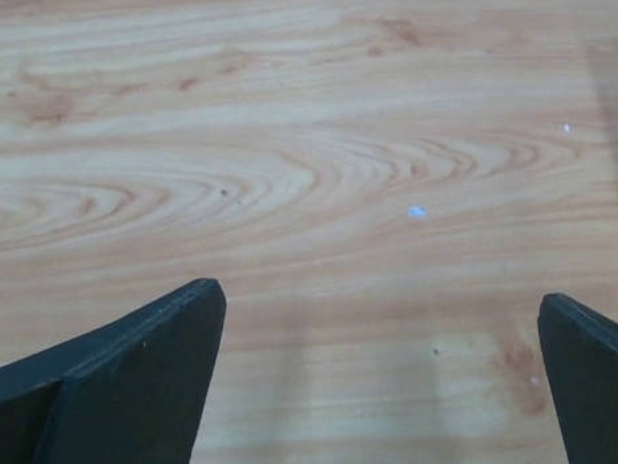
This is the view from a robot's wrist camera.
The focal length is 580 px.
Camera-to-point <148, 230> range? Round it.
26 cm
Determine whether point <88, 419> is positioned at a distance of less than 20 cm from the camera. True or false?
True
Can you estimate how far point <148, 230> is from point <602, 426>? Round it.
21 cm
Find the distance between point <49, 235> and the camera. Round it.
27 cm
